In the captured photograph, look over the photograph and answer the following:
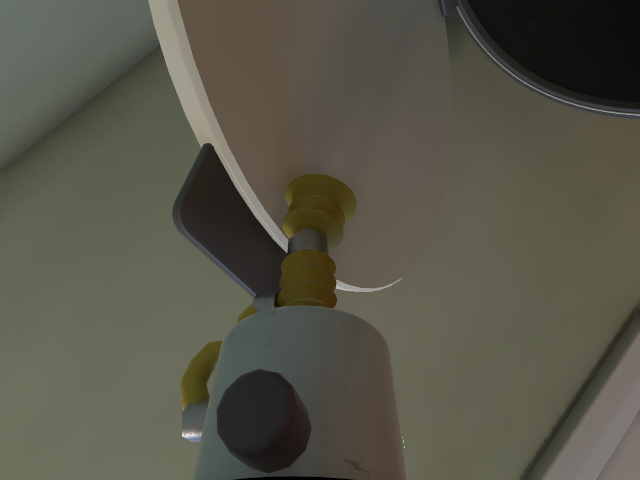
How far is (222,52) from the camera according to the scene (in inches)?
4.10

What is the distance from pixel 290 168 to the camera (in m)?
0.129

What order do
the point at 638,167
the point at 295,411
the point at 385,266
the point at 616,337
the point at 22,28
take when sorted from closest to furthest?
the point at 295,411 → the point at 385,266 → the point at 22,28 → the point at 616,337 → the point at 638,167

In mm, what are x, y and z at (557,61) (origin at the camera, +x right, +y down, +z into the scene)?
(182, -136, 272)

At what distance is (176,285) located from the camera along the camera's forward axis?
32.1 cm

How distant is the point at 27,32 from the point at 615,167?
567 mm

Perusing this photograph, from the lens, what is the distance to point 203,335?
0.319 m

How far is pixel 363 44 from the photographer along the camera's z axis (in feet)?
0.559

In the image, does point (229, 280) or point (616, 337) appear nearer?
point (229, 280)

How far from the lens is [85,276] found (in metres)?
0.310

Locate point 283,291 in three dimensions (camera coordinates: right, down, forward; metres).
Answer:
(-0.010, 0.013, 0.093)

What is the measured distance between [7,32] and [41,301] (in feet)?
0.667

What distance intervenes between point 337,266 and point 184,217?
0.073 metres

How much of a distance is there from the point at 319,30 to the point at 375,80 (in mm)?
48

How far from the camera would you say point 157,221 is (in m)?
0.325

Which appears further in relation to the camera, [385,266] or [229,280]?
[229,280]

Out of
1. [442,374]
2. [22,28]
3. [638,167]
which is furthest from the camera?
[638,167]

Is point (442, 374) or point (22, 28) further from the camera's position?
point (442, 374)

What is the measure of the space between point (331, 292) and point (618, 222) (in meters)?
0.454

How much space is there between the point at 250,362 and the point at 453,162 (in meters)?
0.364

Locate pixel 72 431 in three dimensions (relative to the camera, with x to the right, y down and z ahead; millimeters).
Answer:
(-204, 158, 294)

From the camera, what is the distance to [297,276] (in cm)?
9.5

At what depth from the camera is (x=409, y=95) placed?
0.707 ft
